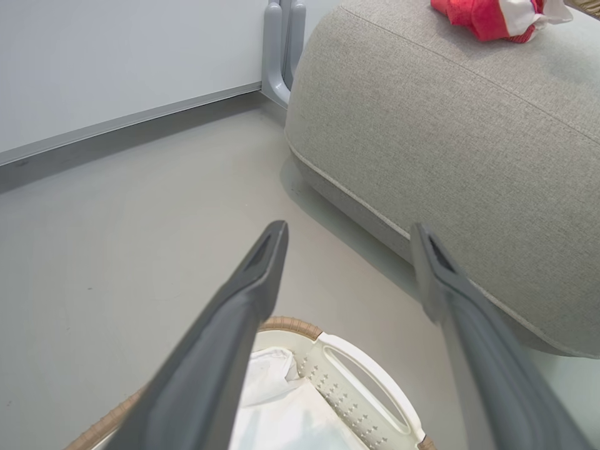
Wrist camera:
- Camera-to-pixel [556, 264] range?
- Somewhere near 11.2 inches.
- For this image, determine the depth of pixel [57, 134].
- Pixel [57, 134] sits about 19.0 inches away.
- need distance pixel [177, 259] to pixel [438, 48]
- Around 17.2 inches.
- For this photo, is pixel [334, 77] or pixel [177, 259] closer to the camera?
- That would be pixel [334, 77].
